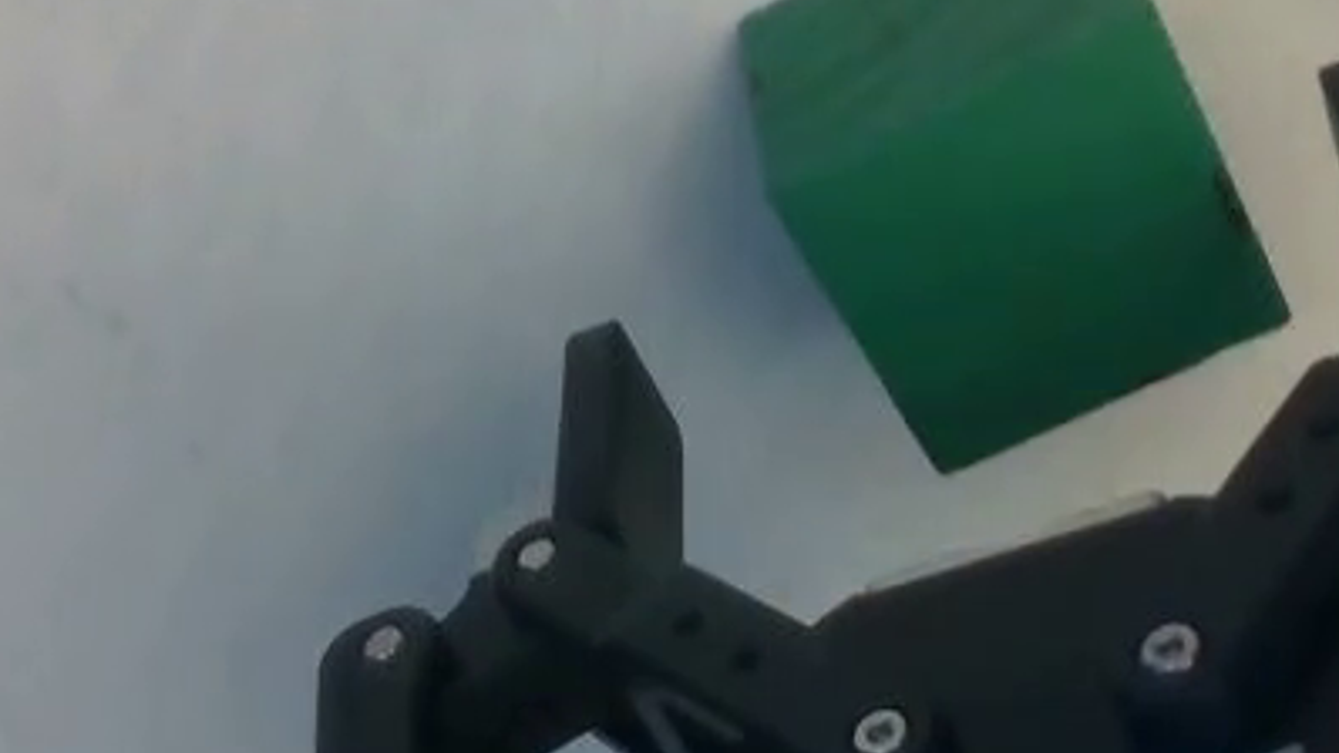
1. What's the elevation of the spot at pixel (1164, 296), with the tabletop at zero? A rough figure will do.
5 centimetres
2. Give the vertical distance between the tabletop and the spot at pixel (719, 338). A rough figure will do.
0 centimetres
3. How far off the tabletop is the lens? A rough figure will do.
26 centimetres
